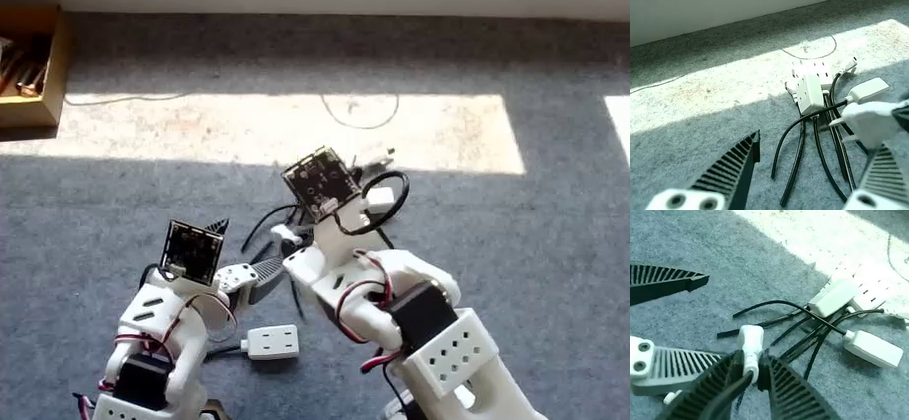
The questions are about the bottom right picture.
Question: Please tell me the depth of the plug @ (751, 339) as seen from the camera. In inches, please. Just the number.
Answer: 5.6

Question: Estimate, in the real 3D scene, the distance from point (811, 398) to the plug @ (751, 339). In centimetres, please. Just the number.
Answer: 6.1

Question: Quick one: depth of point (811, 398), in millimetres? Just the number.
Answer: 90

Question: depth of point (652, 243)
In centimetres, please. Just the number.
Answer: 29.3

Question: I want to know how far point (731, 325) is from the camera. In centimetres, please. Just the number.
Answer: 25.9

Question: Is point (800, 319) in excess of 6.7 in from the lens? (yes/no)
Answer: Yes.

